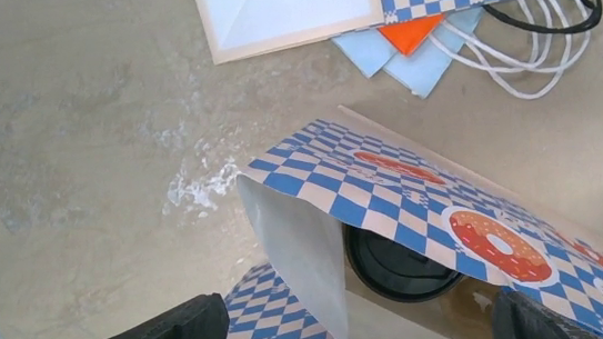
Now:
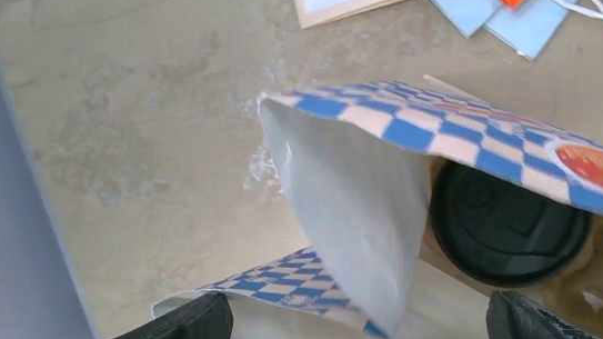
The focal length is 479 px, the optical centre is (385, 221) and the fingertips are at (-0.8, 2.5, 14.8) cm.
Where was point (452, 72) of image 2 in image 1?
[356, 108]
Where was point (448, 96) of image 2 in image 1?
[363, 139]
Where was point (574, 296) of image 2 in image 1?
[466, 297]
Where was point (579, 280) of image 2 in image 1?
[469, 284]
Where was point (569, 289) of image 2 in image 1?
[462, 292]
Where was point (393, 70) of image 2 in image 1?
[303, 105]
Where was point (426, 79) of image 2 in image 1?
[340, 110]
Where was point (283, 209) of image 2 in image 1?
[205, 233]
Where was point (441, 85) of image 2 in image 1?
[352, 115]
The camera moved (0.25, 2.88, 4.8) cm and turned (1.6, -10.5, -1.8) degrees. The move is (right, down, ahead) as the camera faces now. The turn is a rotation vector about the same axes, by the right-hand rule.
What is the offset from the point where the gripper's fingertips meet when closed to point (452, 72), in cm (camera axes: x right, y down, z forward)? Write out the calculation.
Match in image 1: (356, 108)
Lens distortion: small
Without the rotation = (356, 108) rotated by (-1.6, 10.5, 1.8) degrees = (447, 122)
Disparity in y = 122 - 72 = 50 px
Pixels from centre = 122 - 221 = -99 px
Depth = (focal length * move down - pixels from centre * move ahead) / disparity = (479 * 2.88 - (-99) * 4.8) / 50 = (1379.52 - (-475.2)) / 50 = 1854.72 / 50 = 37.1 cm
Right of the camera = (x - centre x) * depth / focal length = (452 - 385) * 37.1 / 479 = 5.2 cm
Down from the camera = (y - centre y) * depth / focal length = (72 - 221) * 37.1 / 479 = -11.5 cm
From the fingertips = (right, down, depth) - fingertips = (5.2, -11.5, 37.1) - (-0.8, 2.5, 14.8) = (6.0, -14.0, 22.3) cm
Between the fingers? no
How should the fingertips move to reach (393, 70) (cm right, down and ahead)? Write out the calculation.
Match in image 1: (303, 105)
Lens distortion: small
Without the rotation = (303, 105) rotated by (-1.6, 10.5, 1.8) degrees = (395, 119)
Disparity in y = 119 - 70 = 49 px
Pixels from centre = 119 - 221 = -102 px
Depth = (focal length * move down - pixels from centre * move ahead) / disparity = (479 * 2.88 - (-102) * 4.8) / 49 = (1379.52 - (-489.6)) / 49 = 1869.12 / 49 = 38.1 cm
Right of the camera = (x - centre x) * depth / focal length = (393 - 385) * 38.1 / 479 = 0.6 cm
Down from the camera = (y - centre y) * depth / focal length = (70 - 221) * 38.1 / 479 = -12.0 cm
From the fingertips = (right, down, depth) - fingertips = (0.6, -12.0, 38.1) - (-0.8, 2.5, 14.8) = (1.4, -14.5, 23.3) cm
Between the fingers? no
